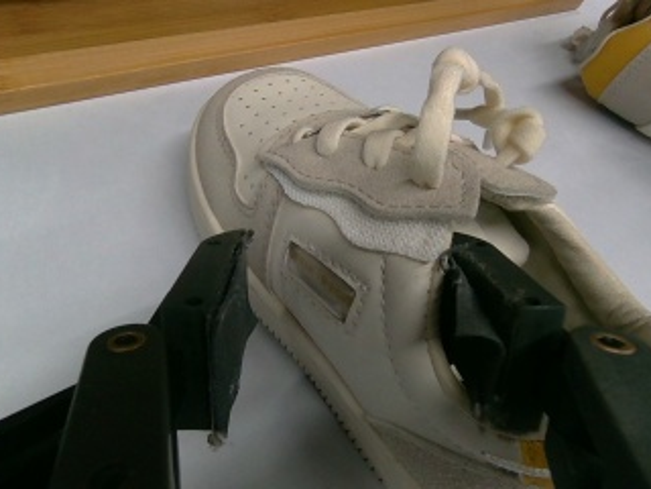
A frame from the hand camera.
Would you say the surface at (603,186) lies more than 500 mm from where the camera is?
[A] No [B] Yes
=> A
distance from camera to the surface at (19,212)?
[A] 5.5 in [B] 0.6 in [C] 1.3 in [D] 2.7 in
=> A
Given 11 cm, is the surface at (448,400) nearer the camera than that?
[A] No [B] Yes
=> B
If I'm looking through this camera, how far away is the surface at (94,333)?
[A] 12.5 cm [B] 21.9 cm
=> A
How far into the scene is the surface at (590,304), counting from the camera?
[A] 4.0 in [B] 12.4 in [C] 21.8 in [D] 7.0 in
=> A
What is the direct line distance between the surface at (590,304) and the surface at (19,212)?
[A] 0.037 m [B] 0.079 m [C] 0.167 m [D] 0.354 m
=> C
